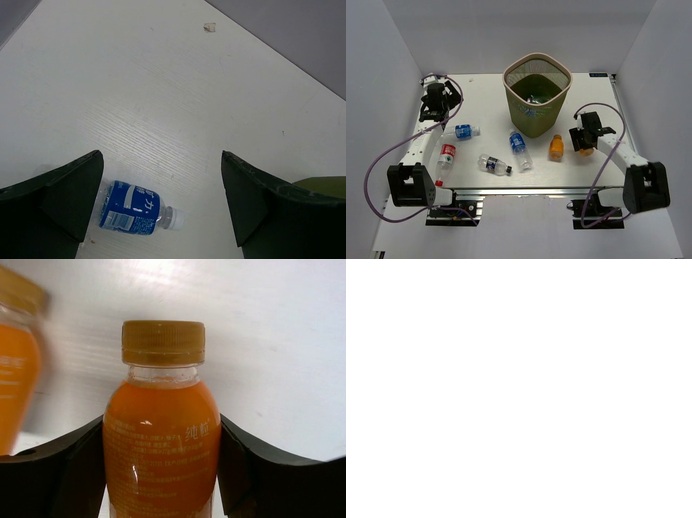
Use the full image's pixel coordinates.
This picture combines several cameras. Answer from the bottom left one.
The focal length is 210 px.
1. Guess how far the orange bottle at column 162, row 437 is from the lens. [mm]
Around 87 millimetres
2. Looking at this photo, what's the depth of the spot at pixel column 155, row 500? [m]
Around 0.094 metres
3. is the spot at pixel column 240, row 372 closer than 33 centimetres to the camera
Yes
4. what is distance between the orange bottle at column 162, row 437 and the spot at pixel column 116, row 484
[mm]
Around 37 millimetres
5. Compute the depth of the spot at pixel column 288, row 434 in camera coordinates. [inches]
Around 8.8 inches
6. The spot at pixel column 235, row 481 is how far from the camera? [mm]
Around 92 millimetres
